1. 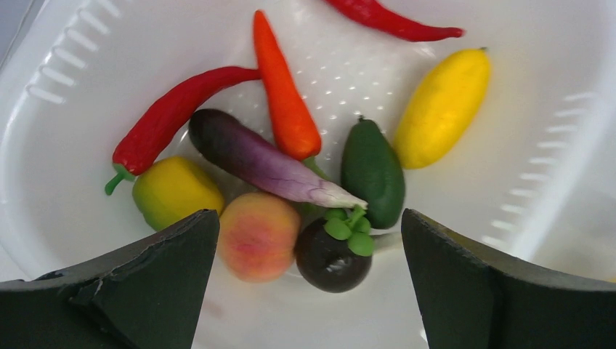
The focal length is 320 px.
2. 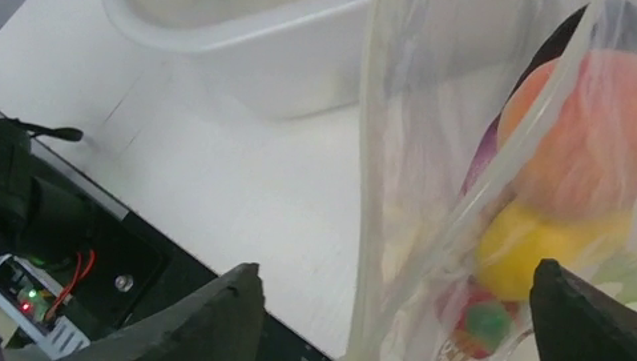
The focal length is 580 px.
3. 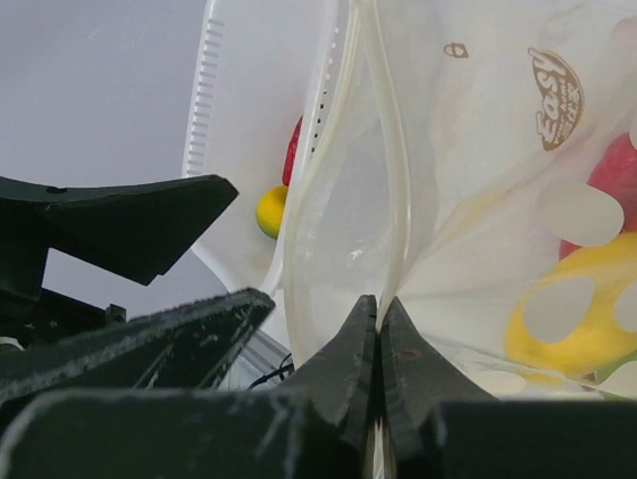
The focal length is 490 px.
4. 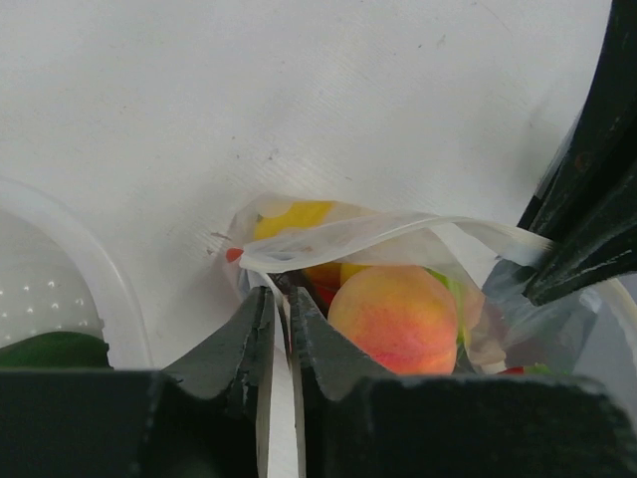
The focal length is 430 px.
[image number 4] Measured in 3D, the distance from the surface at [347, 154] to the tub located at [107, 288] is 25.8 centimeters.
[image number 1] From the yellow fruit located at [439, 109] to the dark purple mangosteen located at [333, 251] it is 15.1 centimeters.
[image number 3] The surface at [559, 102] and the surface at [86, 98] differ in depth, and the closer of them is the surface at [559, 102].
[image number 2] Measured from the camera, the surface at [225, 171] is 48.5 centimeters away.
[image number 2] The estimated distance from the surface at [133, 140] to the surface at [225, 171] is 10.1 centimeters.
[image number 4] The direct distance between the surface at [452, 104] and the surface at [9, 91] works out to 39.5 centimeters.
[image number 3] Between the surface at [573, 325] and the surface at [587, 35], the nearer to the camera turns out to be the surface at [573, 325].
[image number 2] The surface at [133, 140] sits 53.1 centimeters from the camera.
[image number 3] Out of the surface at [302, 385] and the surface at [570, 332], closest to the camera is the surface at [302, 385].
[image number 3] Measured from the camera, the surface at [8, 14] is 61.6 centimeters away.
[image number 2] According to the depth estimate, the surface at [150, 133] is 52.7 centimeters from the camera.
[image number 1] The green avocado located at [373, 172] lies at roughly 26.9 centimeters from the camera.
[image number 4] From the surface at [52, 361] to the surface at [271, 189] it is 21.3 centimeters.
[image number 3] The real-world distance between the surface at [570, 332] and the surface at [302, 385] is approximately 22.5 centimeters.
